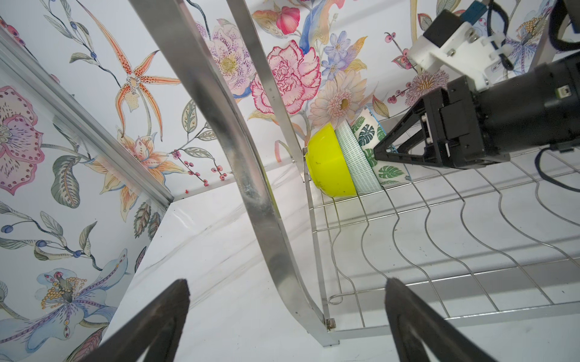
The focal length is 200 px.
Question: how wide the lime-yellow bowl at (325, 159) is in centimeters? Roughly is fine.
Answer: 5

